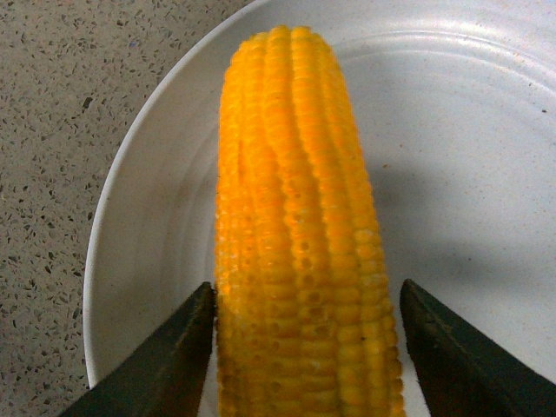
Prompt: Report the depth value at the spot at pixel [287, 249]. Answer in a sentence.
Response: Along the camera's viewing axis, the spot at pixel [287, 249] is 8.1 cm out.

Prompt: the depth at the spot at pixel [416, 360]? Answer in a sentence.
Response: The spot at pixel [416, 360] appears at a camera distance of 9.0 cm.

Prompt: I need to know: is the spot at pixel [100, 29] over 20 cm from the camera?
Response: No.

Prompt: Figure out whether the spot at pixel [161, 131] or the spot at pixel [361, 396] is nearer the camera. Answer in a sentence.
Response: Between the spot at pixel [361, 396] and the spot at pixel [161, 131], the lens is nearest to the spot at pixel [361, 396].

Prompt: Compare the spot at pixel [299, 367] with the spot at pixel [222, 67]: which one is closer to the camera? Answer in a sentence.
Response: In the comparison between the spot at pixel [299, 367] and the spot at pixel [222, 67], the closer to the camera is the spot at pixel [299, 367].

Prompt: what's the real distance the spot at pixel [299, 367] to the spot at pixel [222, 67]
Answer in a sentence.
Response: In the real scene, the spot at pixel [299, 367] and the spot at pixel [222, 67] are separated by 9.7 cm, point to point.

